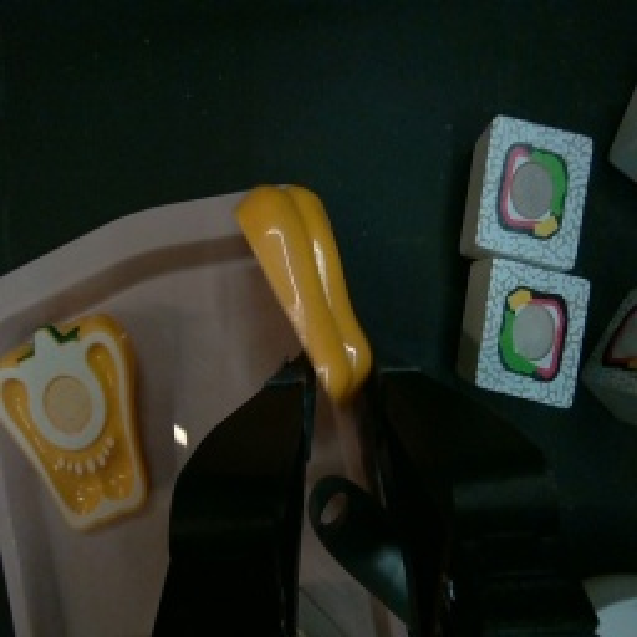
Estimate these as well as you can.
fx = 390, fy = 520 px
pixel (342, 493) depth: 13.6cm
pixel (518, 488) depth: 7.1cm
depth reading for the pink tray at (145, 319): 15.9cm
